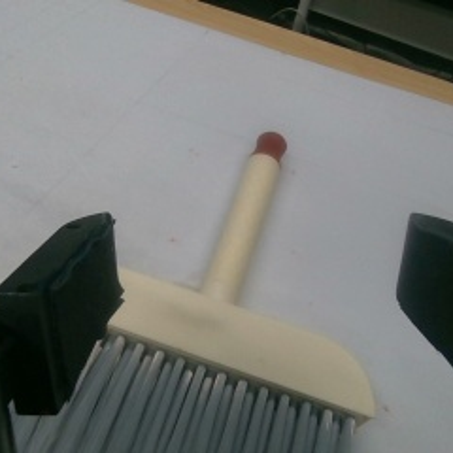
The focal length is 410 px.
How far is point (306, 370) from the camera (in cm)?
19.4
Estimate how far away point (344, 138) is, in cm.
33.2
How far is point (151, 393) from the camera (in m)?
0.19
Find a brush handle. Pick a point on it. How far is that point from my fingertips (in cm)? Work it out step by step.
Where the fingertips would meet: at (258, 250), depth ~ 11.2 cm
Brush handle: at (227, 268), depth ~ 23.5 cm
Forward = object depth - fingertip depth = 23.5 - 11.2 = 12.3 cm
Right of the fingertips ~ -0.8 cm
Down from the fingertips ~ 1.8 cm
Total distance = sqrt(forward**2 + right**2 + down**2) = sqrt(12.3**2 + (-0.8)**2 + 1.8**2) = 12.5 cm
